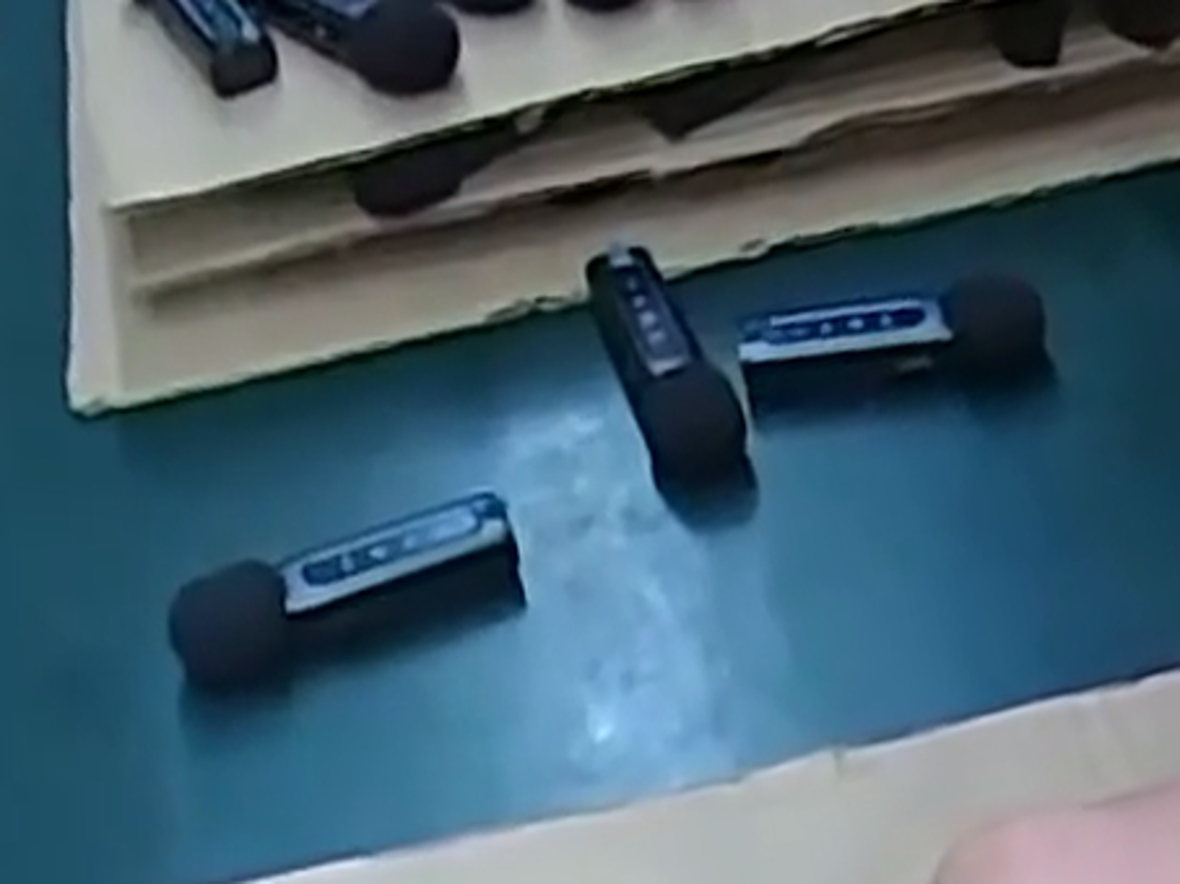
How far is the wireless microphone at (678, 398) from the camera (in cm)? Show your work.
Edge pixels: (623, 246), (722, 508)
Real size parallel to the image plane ≈ 5.9 cm
Size in pixels = sqrt((722 - 623)^2 + (508 - 246)^2) = 280 px
Focal length ≈ 2020 px
Distance = focal length * real size / size in pixels = 2020 * 5.9 / 280 = 42.6 cm
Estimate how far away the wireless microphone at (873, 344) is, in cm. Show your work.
Edge pixels: (738, 358), (1046, 324)
Real size parallel to the image plane ≈ 6.6 cm
Size in pixels = sqrt((1046 - 738)^2 + (358 - 324)^2) = 310 px
Distance = focal length * real size / size in pixels = 2020 * 6.6 / 310 = 43.0 cm
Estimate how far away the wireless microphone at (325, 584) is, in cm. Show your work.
Edge pixels: (171, 646), (516, 539)
Real size parallel to the image plane ≈ 7.0 cm
Size in pixels = sqrt((516 - 171)^2 + (646 - 539)^2) = 361 px
Distance = focal length * real size / size in pixels = 2020 * 7.0 / 361 = 39.2 cm
